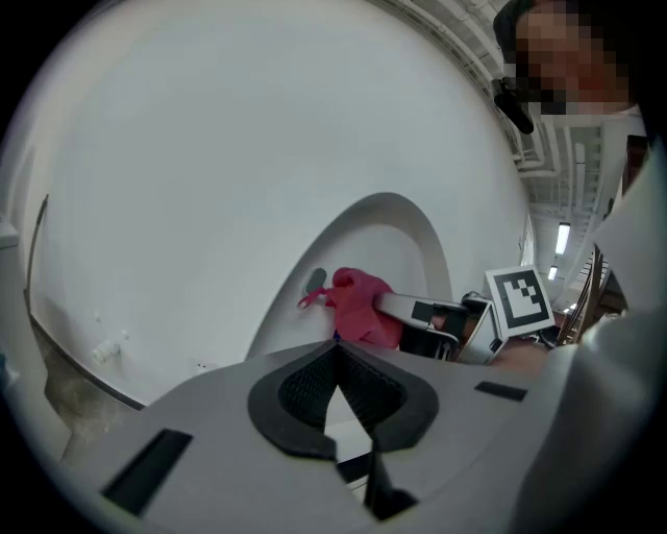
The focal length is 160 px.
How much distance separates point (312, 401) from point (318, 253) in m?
0.165

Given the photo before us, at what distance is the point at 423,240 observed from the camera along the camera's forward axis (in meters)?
0.306

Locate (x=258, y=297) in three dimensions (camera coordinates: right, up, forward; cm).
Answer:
(-9.9, -4.0, 19.2)

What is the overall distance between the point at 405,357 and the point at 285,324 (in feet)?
0.509

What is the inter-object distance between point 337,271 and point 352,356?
142 millimetres

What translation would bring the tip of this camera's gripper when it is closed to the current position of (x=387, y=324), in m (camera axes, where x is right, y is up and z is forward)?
(0.060, -0.021, 0.080)

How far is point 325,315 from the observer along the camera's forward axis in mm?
217

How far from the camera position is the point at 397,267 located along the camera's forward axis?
28.7 cm

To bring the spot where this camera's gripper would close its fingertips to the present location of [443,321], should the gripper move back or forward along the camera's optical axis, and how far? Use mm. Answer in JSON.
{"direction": "forward", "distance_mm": 30}

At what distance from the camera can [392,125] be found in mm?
331

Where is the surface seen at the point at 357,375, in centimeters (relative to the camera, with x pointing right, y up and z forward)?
(1.3, -6.2, 7.8)

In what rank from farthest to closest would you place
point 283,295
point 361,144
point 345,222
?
point 361,144 > point 345,222 > point 283,295

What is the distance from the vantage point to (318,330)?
0.695ft

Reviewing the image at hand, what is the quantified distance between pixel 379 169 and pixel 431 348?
34.2 cm

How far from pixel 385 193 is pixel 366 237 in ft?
0.245

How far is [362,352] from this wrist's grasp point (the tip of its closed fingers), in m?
0.025

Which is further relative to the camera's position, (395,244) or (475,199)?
(475,199)

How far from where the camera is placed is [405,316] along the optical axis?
16.1 centimetres

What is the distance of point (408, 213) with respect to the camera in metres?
0.271

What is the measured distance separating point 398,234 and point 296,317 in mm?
236

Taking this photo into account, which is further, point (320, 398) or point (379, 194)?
point (379, 194)

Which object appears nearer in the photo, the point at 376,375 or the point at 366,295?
the point at 376,375

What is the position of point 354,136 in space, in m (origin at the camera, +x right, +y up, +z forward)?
(0.043, 0.277, 0.275)

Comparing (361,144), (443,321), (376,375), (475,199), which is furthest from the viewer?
(475,199)

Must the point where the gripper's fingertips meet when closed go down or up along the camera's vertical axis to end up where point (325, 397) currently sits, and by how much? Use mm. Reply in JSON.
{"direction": "down", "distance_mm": 33}

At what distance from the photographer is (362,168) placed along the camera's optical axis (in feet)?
0.919

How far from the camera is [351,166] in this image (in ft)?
0.879
